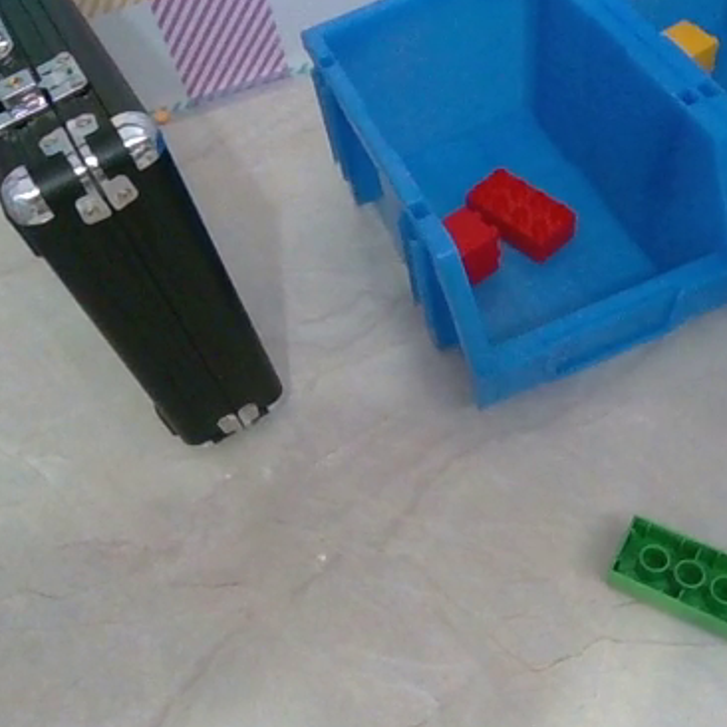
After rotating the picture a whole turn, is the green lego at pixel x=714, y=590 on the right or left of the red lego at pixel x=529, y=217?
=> Right
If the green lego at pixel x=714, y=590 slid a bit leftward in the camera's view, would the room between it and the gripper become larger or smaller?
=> Smaller
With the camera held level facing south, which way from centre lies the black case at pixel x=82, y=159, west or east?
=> East
